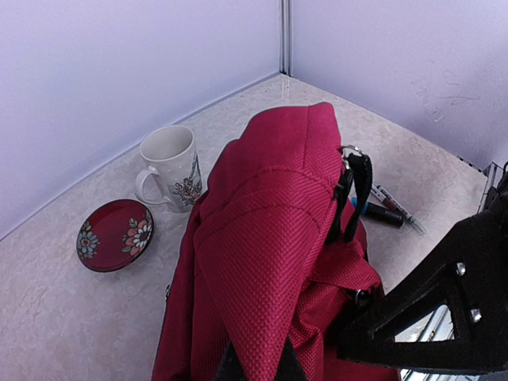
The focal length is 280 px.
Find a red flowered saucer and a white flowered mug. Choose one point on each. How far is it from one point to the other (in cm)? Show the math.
Red flowered saucer: pixel (115, 235), depth ≈ 46.7 cm
White flowered mug: pixel (171, 167), depth ≈ 41.2 cm
Gap across the image ≈ 17.4 cm
Depth gap = 46.7 − 41.2 = 5.5 cm
Straight-line distance = √(gap across the image² + depth gap²) = √(17.4² + 5.5²) = 18.2 cm
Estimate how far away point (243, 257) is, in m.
0.076
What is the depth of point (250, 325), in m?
0.064
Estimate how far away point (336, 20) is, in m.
0.685
